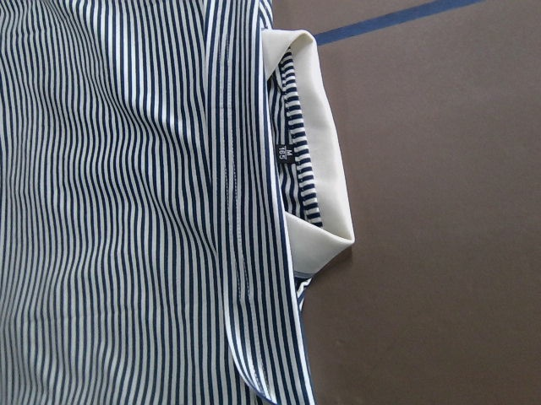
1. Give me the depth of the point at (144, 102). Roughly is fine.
31 cm
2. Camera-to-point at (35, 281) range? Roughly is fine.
30 cm
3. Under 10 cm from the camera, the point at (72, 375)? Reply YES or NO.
NO
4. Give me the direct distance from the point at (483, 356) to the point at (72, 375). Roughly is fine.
28 cm
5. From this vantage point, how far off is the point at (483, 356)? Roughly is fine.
23 cm
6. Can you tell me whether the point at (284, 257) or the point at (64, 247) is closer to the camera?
The point at (284, 257)
